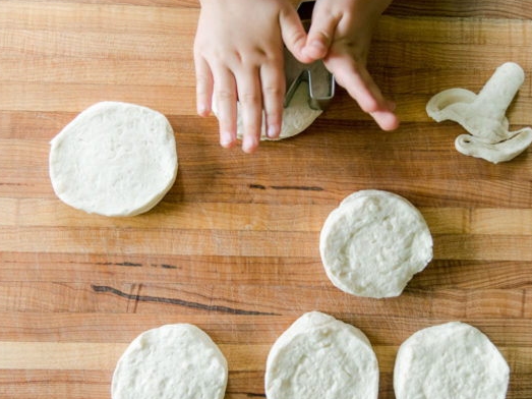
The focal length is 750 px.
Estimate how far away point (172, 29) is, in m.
0.500
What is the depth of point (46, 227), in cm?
49.1
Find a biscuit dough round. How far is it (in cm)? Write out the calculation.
Position in the image: (113, 159)
Edges: (51, 173), (175, 147)
Size in the image = sqrt((175 - 51)^2 + (173 - 147)^2) = 127 px
Actual size ≈ 8.2 cm
Depth = focal length * actual size / size in the image = 750 * 8.2 / 127 = 48.4 cm
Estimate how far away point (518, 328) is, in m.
0.506
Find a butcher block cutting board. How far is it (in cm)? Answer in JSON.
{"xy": [217, 244], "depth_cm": 49.7}
